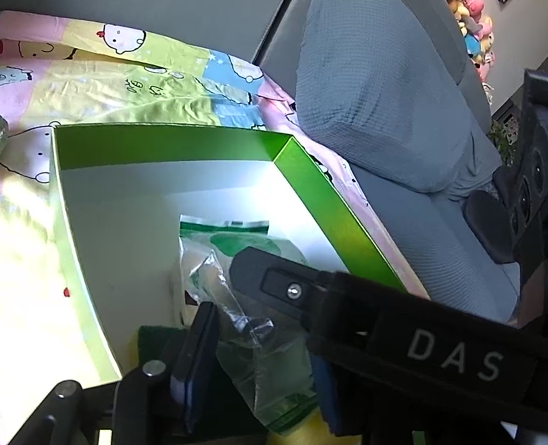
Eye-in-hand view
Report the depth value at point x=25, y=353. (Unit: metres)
~0.110 m

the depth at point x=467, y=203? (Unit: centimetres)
~118.5 cm

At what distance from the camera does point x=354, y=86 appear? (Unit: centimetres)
~43.5 cm

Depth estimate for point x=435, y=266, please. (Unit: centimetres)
~54.5 cm

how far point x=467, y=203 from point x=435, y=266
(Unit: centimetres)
~86.9 cm

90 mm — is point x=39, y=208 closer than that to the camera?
no

